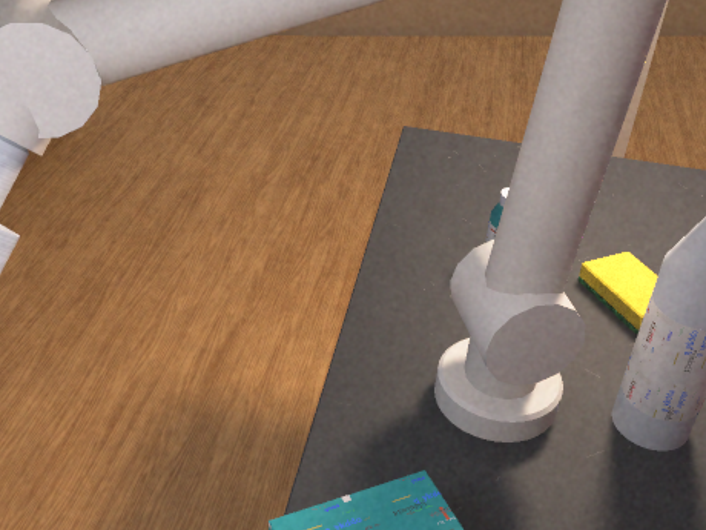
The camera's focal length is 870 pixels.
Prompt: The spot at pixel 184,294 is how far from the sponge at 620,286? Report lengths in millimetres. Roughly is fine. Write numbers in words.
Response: One thousand three hundred seventy-two millimetres

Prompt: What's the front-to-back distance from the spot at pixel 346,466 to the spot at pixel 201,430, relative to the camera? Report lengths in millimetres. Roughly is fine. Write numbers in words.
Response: One thousand ten millimetres

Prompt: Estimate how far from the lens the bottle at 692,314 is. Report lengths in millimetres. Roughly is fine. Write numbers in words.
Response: Seven hundred thirty millimetres

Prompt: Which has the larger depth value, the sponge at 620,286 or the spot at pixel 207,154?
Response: The spot at pixel 207,154

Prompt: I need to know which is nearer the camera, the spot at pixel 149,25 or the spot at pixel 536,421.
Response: The spot at pixel 149,25

